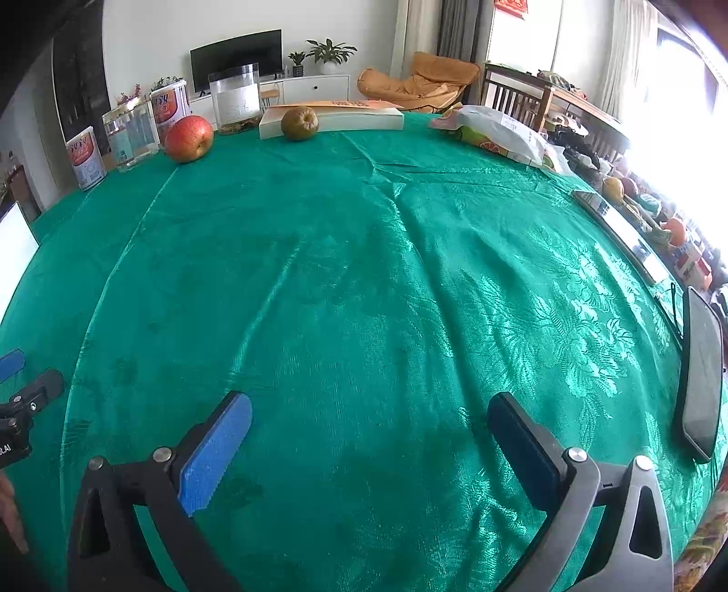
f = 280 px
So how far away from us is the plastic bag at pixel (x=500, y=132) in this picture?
29.4 cm
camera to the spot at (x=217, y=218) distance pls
19.5 cm
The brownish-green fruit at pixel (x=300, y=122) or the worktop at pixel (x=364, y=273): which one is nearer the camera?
the worktop
